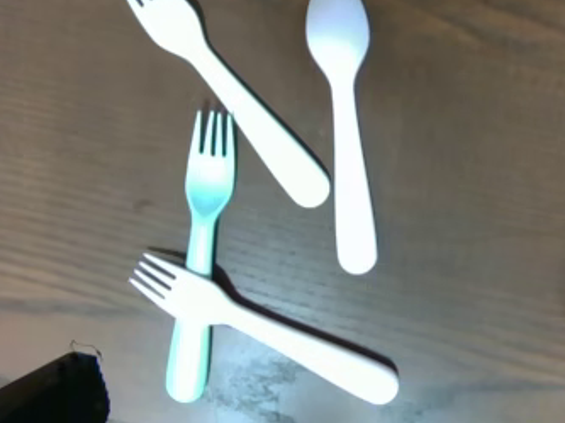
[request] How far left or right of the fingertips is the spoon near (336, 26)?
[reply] 9 millimetres left
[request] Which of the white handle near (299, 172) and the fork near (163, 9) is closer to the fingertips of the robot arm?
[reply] The white handle
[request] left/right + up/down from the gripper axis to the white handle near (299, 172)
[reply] 29 millimetres left / 52 millimetres down
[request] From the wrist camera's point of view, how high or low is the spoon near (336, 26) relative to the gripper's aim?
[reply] 21 millimetres up
